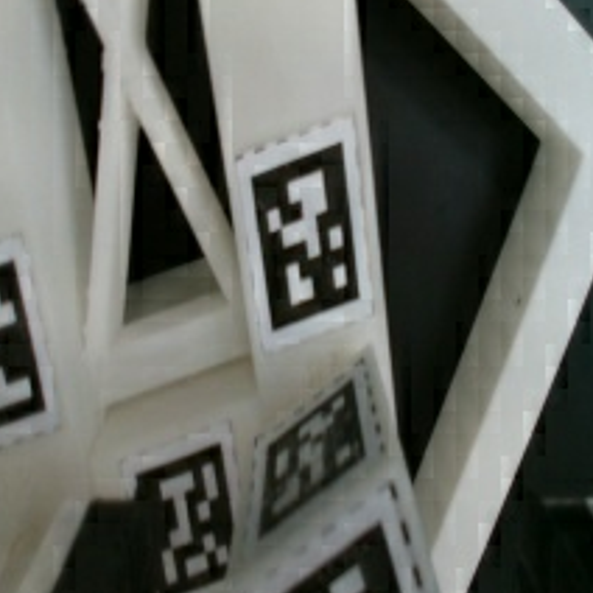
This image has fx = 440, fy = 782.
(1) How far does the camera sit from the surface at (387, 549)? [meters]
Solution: 0.066 meters
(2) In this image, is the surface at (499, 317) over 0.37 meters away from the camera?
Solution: nope
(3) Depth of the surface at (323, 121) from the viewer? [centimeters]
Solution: 9.0 centimeters
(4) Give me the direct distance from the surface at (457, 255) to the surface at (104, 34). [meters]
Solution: 0.155 meters
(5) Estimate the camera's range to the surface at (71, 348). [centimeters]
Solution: 9.8 centimeters
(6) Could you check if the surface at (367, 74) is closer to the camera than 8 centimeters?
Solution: nope
